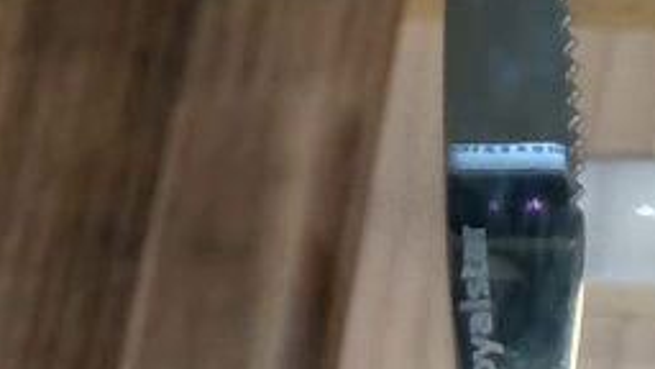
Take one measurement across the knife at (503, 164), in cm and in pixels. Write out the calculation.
Physical size ≈ 1.4 cm
Opposite edges: (446, 166), (576, 162)
Size in the image = √((576 − 446)² + (166 − 162)²) = 130 px
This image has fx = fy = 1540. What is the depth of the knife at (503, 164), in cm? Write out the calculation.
Depth = focal length × physical size / size in the image = 1540 × 1.4 / 130 = 16.6 cm
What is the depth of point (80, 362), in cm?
37.0
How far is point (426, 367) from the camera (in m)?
0.466
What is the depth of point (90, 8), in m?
0.399
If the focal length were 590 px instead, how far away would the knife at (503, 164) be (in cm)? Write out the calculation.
Depth = focal length × physical size / size in the image = 590 × 1.4 / 130 = 6.4 cm
